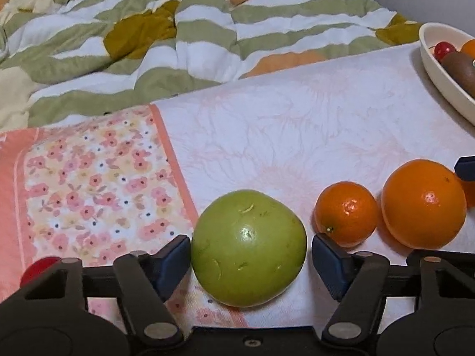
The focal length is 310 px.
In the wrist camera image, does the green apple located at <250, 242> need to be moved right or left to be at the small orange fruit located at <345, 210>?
right
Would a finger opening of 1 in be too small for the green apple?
yep
